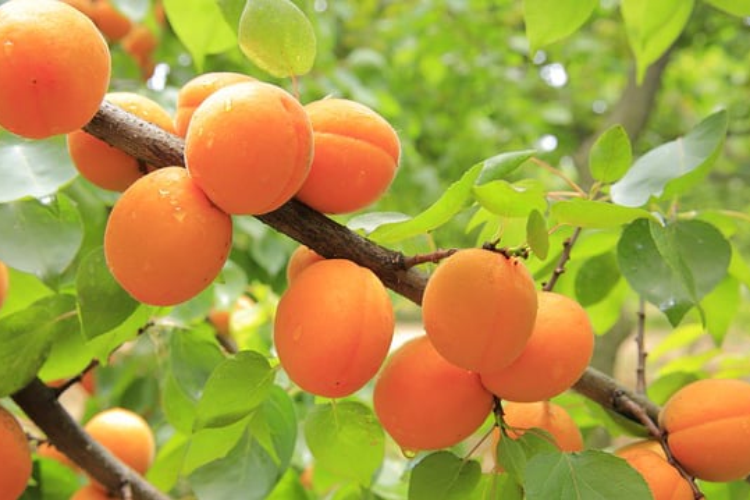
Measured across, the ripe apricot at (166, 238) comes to 1.8 inches.
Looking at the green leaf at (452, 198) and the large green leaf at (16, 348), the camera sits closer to the green leaf.
